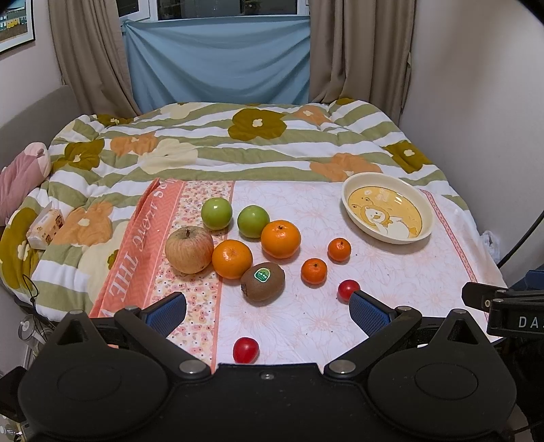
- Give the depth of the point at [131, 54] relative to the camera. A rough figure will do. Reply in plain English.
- The distance from the camera to the point at [131, 54] is 44 inches.
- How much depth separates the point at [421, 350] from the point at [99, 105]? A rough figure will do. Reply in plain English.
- The point at [99, 105] sits deeper in the scene than the point at [421, 350], by 45 inches.
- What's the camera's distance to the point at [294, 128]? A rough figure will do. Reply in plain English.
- From the viewpoint of this photo, the point at [294, 128] is 39 inches away.
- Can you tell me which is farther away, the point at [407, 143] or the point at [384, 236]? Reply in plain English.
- Comparing the point at [407, 143] with the point at [384, 236], the object at greater depth is the point at [407, 143].
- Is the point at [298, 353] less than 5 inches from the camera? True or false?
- False
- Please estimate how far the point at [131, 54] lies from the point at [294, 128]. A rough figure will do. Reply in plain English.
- Measured in 3D, the distance from the point at [131, 54] to the point at [294, 128] is 48 inches.
